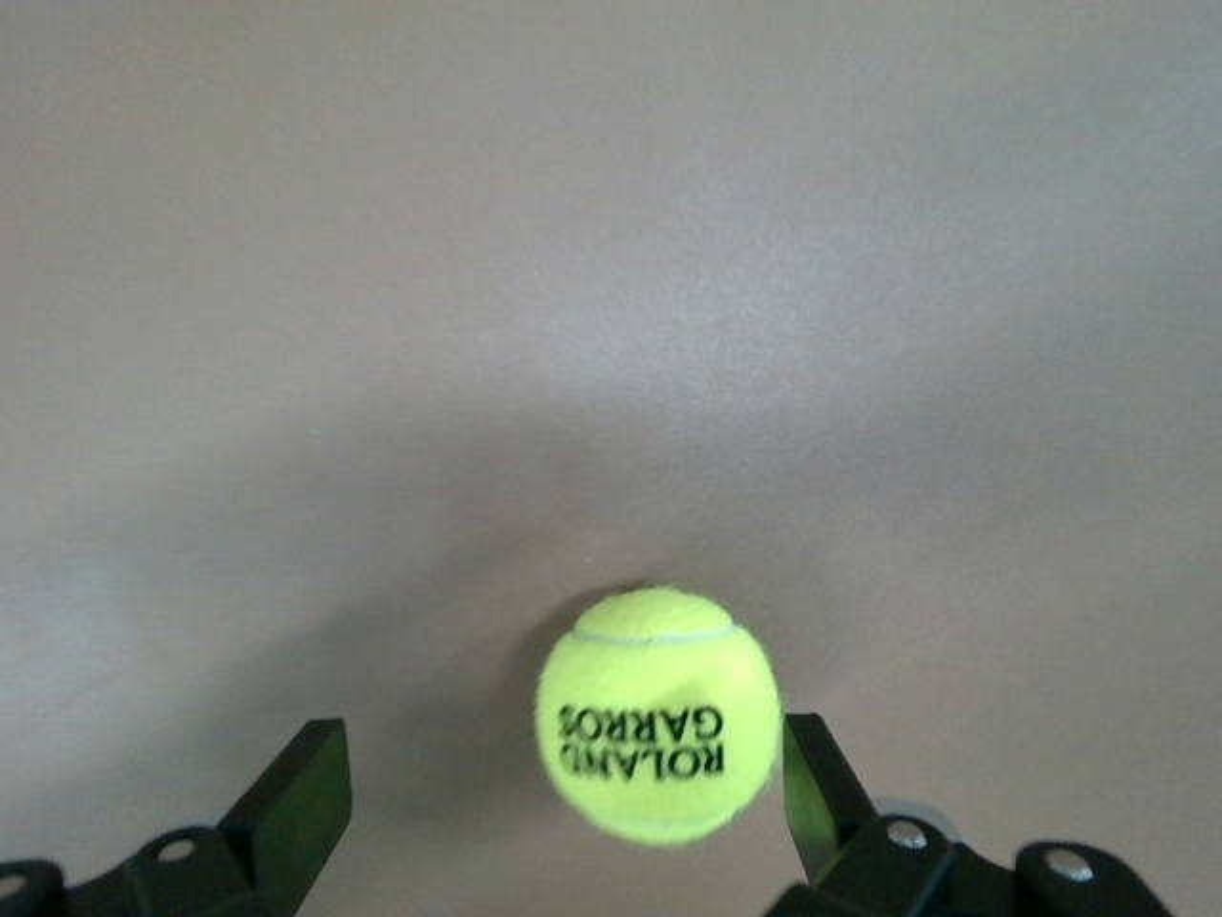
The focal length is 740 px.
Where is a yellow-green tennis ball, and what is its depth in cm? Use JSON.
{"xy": [655, 702], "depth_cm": 19.4}
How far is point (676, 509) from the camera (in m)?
0.247
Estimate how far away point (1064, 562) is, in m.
0.254
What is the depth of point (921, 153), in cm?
24.1
